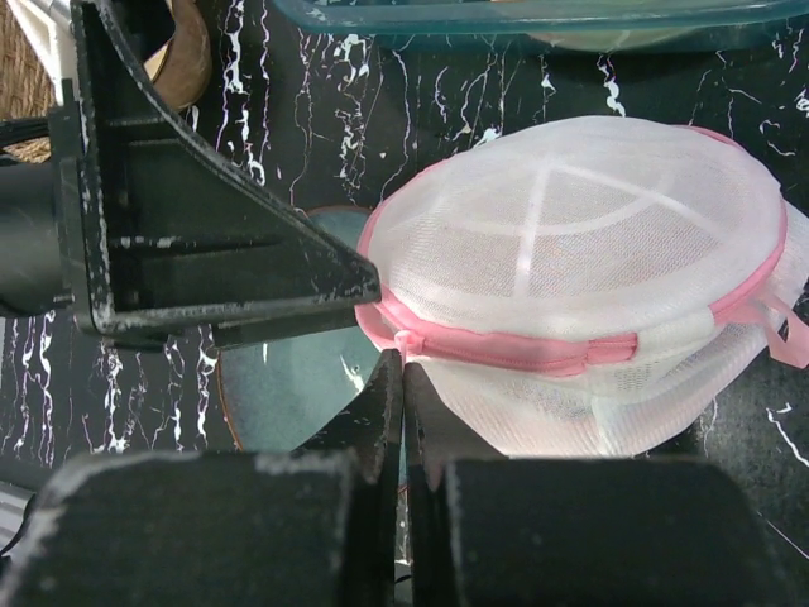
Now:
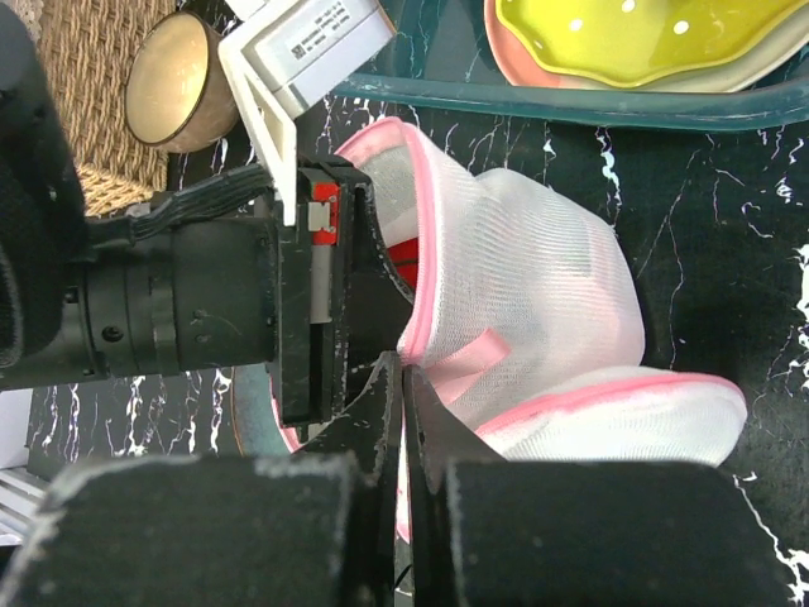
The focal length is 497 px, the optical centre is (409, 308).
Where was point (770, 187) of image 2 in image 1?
[789, 102]
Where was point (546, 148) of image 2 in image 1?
[545, 84]
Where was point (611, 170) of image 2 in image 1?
[616, 100]
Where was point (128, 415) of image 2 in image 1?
[106, 408]
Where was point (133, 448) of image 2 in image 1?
[114, 442]
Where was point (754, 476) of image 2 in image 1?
[788, 407]
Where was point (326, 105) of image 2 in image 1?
[304, 61]
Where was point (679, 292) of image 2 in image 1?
hidden
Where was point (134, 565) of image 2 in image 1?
on the gripper
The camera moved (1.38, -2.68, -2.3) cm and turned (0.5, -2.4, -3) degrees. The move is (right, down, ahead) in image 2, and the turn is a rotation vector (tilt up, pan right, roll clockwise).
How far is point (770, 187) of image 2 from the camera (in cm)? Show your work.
Match in image 1: (789, 102)
Lens distortion: small
With the camera's turn undone = (789, 102) rotated by (-0.5, 2.4, 3) degrees = (832, 121)
Disparity in y = 121 − 187 = -66 px
Pixels from centre = 121 − 308 = -187 px
Depth = (focal length × move down − pixels from centre × move ahead) / disparity = (497 × (-2.68) − (-187) × (-2.3)) / (-66) = (-1331.96 − 430.1) / (-66) = -1762.06 / (-66) = 26.7 cm
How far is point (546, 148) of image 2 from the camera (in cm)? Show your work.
Match in image 1: (545, 84)
Lens distortion: small
With the camera's turn undone = (545, 84) rotated by (-0.5, 2.4, 3) degrees = (579, 94)
Disparity in y = 94 − 148 = -54 px
Pixels from centre = 94 − 308 = -214 px
Depth = (focal length × move down − pixels from centre × move ahead) / disparity = (497 × (-2.68) − (-214) × (-2.3)) / (-54) = (-1331.96 − 492.2) / (-54) = -1824.16 / (-54) = 33.8 cm
